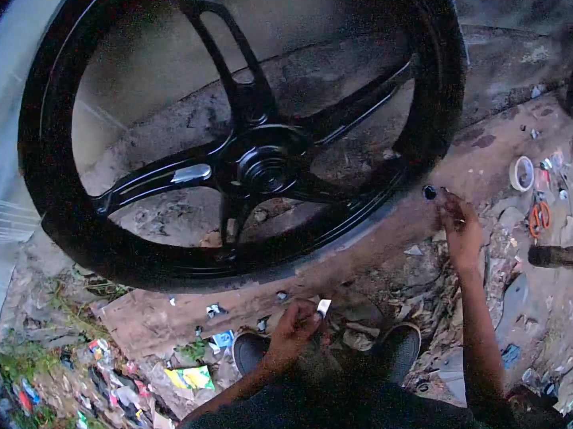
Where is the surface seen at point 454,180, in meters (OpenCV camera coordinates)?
(0.363, -0.078, 0.439)

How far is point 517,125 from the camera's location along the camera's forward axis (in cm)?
40.0

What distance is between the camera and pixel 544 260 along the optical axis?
0.416 meters

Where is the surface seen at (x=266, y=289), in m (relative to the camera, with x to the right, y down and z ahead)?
(-0.044, 0.157, 0.497)

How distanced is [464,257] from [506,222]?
0.973ft

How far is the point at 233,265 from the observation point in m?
0.409

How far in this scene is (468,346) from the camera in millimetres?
290

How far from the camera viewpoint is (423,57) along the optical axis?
0.255 meters

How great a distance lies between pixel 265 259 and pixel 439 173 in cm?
40.1

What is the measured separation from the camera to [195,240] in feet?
1.769

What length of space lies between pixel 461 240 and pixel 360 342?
12.90 inches

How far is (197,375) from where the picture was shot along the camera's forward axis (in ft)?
1.805

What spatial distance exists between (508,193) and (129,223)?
2.926 ft

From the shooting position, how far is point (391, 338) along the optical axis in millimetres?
488

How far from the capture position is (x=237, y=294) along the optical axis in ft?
1.624

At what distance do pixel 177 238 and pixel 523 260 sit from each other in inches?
36.18

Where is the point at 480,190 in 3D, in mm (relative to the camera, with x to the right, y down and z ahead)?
(455, -60, 443)
